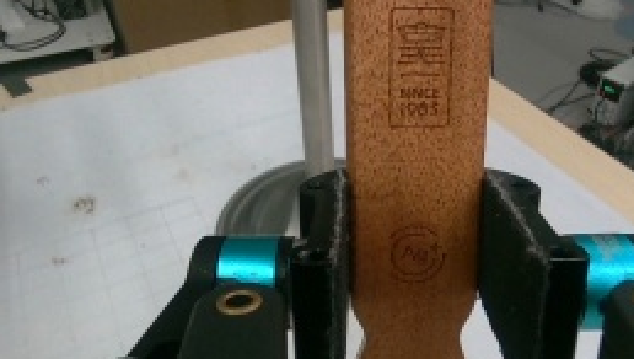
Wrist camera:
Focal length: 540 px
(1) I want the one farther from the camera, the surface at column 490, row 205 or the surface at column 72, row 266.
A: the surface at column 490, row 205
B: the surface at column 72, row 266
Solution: B
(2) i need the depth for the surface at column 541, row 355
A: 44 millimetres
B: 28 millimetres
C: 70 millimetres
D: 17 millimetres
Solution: C
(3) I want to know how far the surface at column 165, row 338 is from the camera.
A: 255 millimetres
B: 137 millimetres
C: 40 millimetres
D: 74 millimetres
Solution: D
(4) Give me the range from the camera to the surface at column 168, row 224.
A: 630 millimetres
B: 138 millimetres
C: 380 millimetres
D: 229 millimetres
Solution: C
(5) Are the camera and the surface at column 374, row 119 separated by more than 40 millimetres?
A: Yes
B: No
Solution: A
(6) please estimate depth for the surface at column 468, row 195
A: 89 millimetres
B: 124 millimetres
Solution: A
